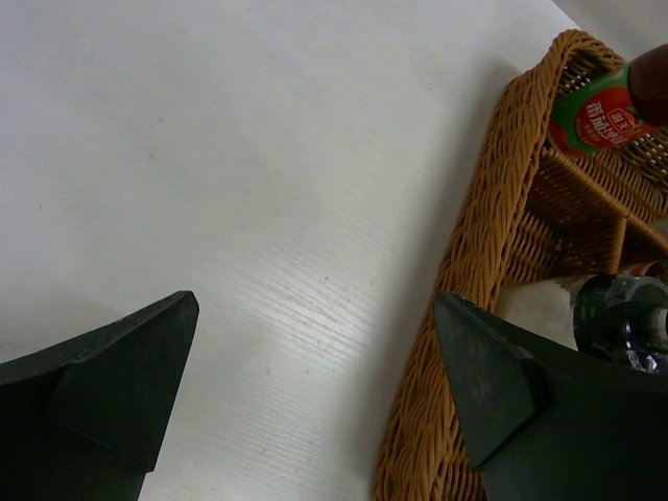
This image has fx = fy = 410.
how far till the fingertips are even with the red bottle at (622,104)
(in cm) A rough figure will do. 18 cm
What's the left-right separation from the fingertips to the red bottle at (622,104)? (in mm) 210 mm right
